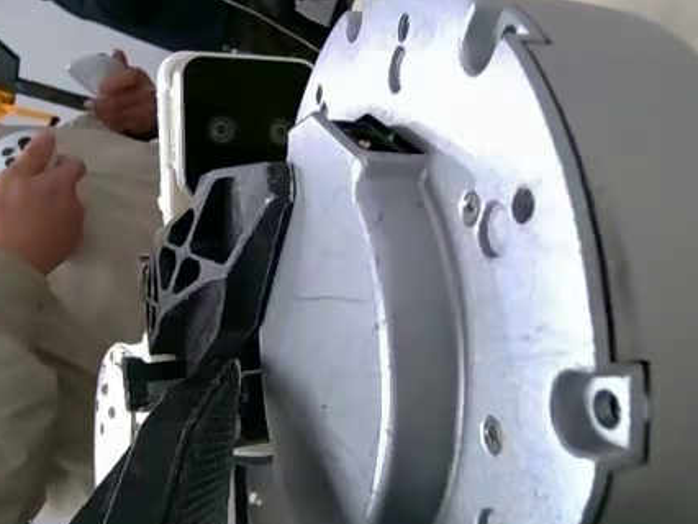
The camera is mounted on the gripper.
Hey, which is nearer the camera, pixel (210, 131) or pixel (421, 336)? Pixel (421, 336).
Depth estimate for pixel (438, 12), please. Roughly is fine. About 0.07 m.
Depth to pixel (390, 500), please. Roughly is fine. About 0.07 m.
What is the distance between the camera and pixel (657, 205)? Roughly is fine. About 0.06 m.
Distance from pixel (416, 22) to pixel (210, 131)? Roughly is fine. About 0.12 m.
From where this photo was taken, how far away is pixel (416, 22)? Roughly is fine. About 0.08 m.
